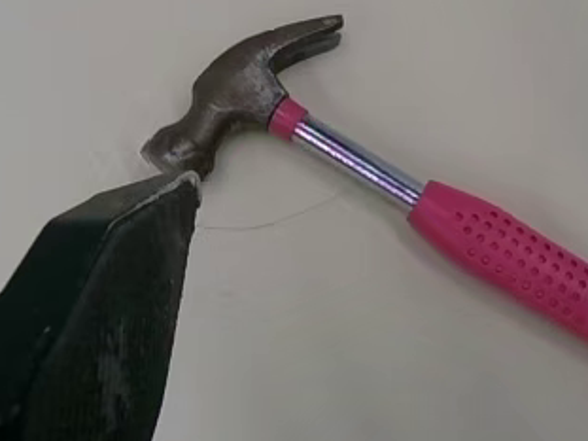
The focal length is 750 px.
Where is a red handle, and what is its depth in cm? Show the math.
Pixel: (501, 252)
Opposite edges: (552, 319), (585, 264)
Apparent span = sqrt((585 - 552)^2 + (319 - 264)^2) = 64 px
True span ≈ 1.9 cm
Depth = focal length * true span / apparent span = 750 * 1.9 / 64 = 22.3 cm
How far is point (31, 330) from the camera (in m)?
0.061
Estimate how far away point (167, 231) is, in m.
0.088
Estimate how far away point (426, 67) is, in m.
0.256
